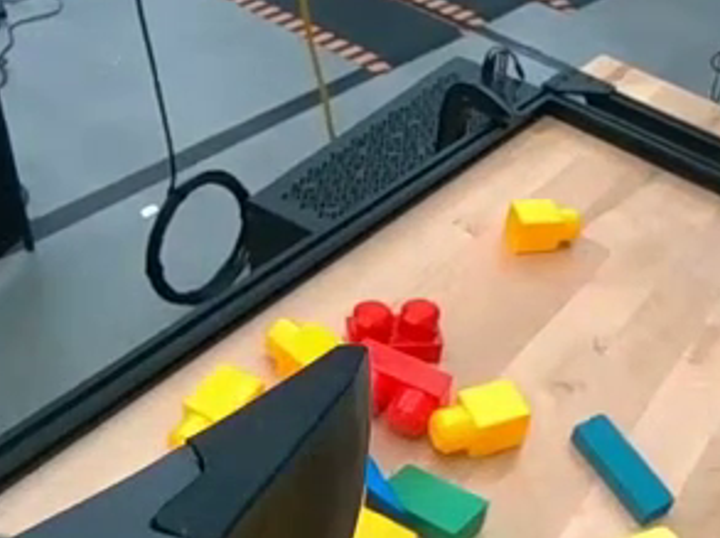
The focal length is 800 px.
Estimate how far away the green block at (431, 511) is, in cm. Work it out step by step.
Actual span ≈ 4.9 cm
Endpoints: (397, 494), (476, 533)
Apparent span = √((476 − 397)² + (533 − 494)²) = 88 px
Distance from the camera = focal length × actual span / apparent span = 800 × 4.9 / 88 = 44.5 cm
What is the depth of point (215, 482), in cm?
6.9
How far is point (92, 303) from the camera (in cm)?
160.2
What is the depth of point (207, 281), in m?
1.641
